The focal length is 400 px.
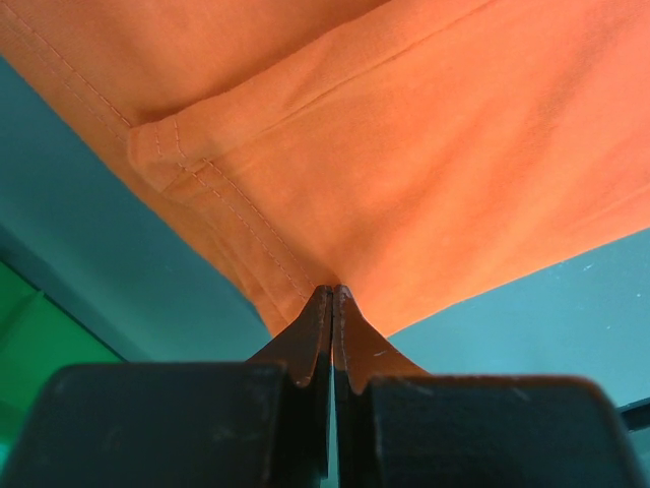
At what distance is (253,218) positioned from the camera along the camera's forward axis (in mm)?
140

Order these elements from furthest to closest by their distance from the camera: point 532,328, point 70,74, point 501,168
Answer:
point 532,328 → point 501,168 → point 70,74

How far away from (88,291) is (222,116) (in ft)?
0.321

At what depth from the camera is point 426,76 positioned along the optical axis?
0.118m

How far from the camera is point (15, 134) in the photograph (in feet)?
0.392

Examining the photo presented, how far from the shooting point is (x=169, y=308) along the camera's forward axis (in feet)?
0.551

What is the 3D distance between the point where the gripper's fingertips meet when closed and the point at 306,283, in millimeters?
14

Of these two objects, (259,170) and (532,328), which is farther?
(532,328)

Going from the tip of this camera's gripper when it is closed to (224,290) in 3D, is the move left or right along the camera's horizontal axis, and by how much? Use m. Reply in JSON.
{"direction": "left", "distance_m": 0.045}

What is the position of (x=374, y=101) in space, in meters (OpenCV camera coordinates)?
(0.013, -0.043, 0.120)

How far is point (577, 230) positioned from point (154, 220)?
161 mm

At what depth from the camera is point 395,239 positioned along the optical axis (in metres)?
0.150

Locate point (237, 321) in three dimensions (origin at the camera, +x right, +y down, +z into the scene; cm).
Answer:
(-4.1, 3.4, 17.6)

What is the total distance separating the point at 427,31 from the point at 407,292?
0.098 m

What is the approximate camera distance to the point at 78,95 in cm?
11.3

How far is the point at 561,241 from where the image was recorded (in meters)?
0.158

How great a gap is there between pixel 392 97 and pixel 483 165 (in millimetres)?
42

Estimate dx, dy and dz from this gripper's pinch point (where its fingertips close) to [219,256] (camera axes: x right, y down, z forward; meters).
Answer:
(-0.043, -0.015, 0.002)

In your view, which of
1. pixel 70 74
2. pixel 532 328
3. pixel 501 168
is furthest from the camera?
pixel 532 328

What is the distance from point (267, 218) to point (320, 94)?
47 millimetres

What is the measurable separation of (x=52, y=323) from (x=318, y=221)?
0.111 m

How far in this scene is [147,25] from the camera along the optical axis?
0.105 metres

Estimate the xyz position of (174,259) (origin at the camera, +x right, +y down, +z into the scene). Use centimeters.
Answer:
(-6.0, 0.6, 15.3)

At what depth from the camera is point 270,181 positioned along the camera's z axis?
13.3cm

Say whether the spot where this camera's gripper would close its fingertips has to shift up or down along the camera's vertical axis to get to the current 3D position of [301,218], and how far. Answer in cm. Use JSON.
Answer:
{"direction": "up", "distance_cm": 2.9}
